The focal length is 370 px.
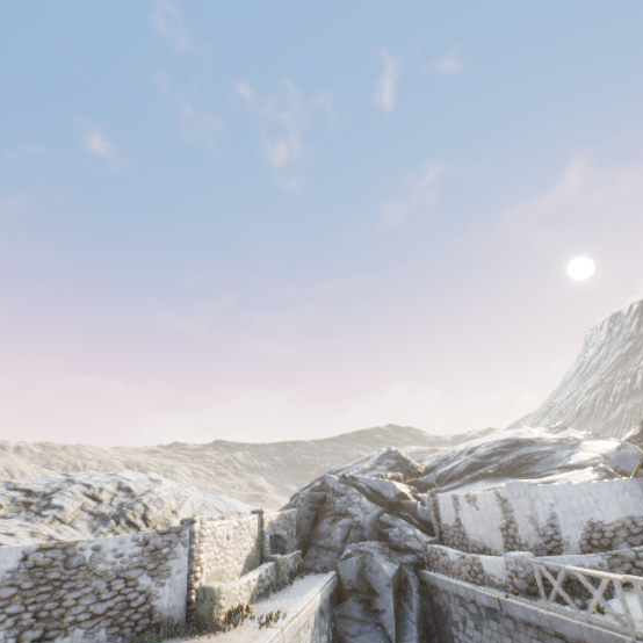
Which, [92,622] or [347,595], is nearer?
[92,622]

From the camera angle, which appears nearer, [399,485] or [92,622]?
[92,622]

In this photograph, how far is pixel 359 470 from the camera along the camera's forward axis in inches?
1025

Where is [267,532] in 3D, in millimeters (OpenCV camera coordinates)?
(-2615, 10520, 18007)

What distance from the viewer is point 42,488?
20.3 m

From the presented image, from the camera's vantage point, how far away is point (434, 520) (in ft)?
56.0

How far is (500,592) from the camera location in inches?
448

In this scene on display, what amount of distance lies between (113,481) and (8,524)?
8252 millimetres

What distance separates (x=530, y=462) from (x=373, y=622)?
16144 mm

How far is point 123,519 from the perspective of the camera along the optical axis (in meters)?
18.0

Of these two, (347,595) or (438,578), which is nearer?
(438,578)

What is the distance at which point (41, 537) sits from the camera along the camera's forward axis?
45.5 ft

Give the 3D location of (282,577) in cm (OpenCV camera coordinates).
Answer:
(-175, 1195, 1676)

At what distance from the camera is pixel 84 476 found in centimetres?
2322

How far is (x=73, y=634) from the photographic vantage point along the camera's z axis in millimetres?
10554

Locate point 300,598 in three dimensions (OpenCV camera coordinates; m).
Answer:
(-0.78, 10.63, 13.74)

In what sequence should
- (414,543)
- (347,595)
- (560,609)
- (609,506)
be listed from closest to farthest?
(560,609) → (609,506) → (347,595) → (414,543)

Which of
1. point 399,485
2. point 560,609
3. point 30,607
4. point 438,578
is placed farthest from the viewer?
point 399,485

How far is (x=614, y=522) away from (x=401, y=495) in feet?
35.3

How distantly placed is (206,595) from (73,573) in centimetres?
398

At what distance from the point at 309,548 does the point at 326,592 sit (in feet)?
18.4

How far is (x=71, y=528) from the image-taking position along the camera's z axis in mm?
16500

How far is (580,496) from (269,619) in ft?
36.3
